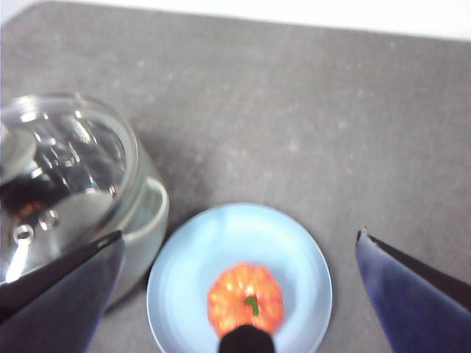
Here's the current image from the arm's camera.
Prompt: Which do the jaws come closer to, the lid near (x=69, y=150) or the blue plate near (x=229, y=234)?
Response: The blue plate.

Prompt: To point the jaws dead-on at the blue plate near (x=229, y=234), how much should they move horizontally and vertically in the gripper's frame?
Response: Left: 1.4 cm, down: 14.8 cm.

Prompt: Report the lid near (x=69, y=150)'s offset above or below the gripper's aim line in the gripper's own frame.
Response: Down: 5.2 cm.

